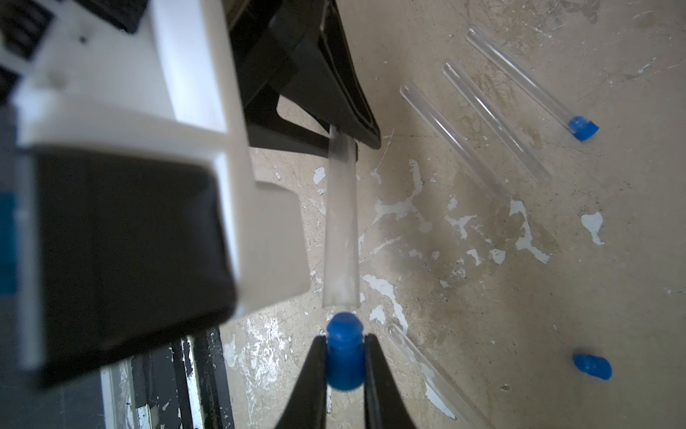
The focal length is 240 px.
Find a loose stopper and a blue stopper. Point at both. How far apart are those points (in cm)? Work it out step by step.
Loose stopper: pixel (592, 365), depth ≈ 20.8 cm
Blue stopper: pixel (343, 356), depth ≈ 8.3 cm
Gap in the image plane ≈ 23.1 cm
Depth gap = 20.8 − 8.3 = 12.5 cm
Total distance = √(gap in the image plane² + depth gap²) = √(23.1² + 12.5²) = 26.3 cm
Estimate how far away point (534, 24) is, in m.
0.262
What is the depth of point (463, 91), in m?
0.254
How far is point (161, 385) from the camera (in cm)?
22.8
